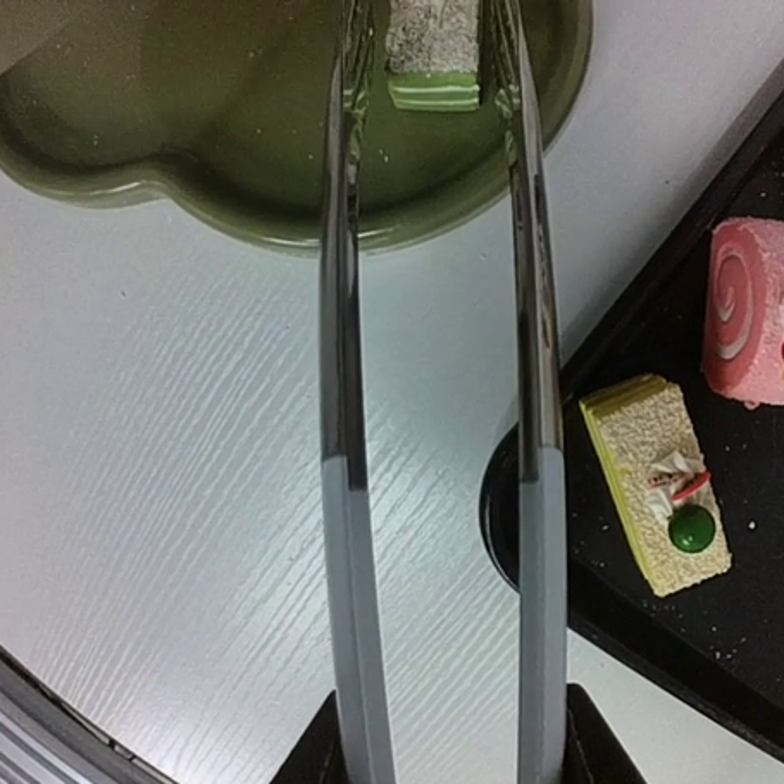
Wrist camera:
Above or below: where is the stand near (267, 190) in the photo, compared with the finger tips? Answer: Above
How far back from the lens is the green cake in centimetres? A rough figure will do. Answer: 14 centimetres
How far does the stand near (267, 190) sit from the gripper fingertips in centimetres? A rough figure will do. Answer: 16 centimetres
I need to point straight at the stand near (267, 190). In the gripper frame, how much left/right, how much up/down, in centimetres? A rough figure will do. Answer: Left: 6 centimetres; up: 8 centimetres
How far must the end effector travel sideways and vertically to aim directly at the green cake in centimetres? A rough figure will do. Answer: Left: 1 centimetre, then up: 11 centimetres
